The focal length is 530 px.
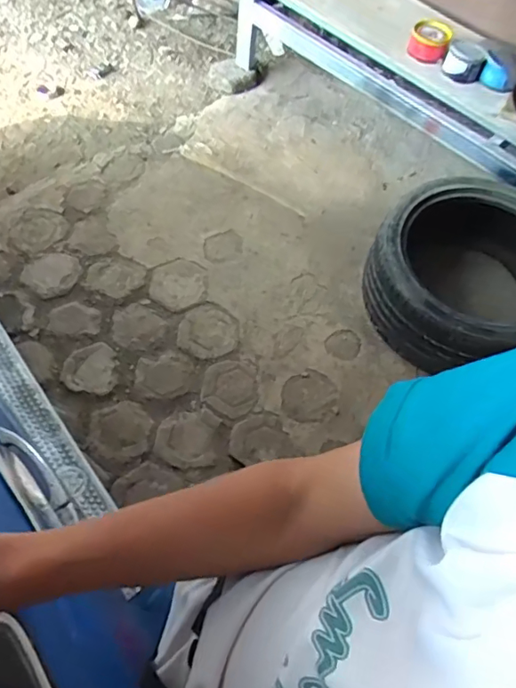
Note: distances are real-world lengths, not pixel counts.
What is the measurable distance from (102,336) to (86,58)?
57.02 inches

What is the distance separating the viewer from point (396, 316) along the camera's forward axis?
58.26 inches

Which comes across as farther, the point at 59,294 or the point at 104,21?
the point at 104,21

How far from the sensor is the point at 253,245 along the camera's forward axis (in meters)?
1.781

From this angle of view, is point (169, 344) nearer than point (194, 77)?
Yes

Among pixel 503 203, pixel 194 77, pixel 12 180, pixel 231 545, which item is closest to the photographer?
pixel 231 545

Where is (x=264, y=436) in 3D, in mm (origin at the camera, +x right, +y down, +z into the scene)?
(19, 257, 1474)

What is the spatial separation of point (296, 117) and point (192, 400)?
1.239 metres

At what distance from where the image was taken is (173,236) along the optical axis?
74.10 inches

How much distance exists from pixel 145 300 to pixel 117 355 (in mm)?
205

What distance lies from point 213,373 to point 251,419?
6.67 inches

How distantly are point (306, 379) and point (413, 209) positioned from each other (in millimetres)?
577

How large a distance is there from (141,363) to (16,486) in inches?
38.88

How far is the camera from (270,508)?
38.6 centimetres

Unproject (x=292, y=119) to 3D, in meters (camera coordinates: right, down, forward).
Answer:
(0.133, -0.873, 2.052)

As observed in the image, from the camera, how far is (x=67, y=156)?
2.020m

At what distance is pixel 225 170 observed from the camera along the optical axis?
6.633 feet

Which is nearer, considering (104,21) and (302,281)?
(302,281)

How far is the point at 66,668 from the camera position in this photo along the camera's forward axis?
0.463 m

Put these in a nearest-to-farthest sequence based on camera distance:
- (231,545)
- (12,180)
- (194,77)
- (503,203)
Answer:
(231,545) → (503,203) → (12,180) → (194,77)

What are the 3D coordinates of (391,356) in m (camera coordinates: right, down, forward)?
(0.405, 0.039, 1.598)

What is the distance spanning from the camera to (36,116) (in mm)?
2147

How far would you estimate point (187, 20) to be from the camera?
2412mm
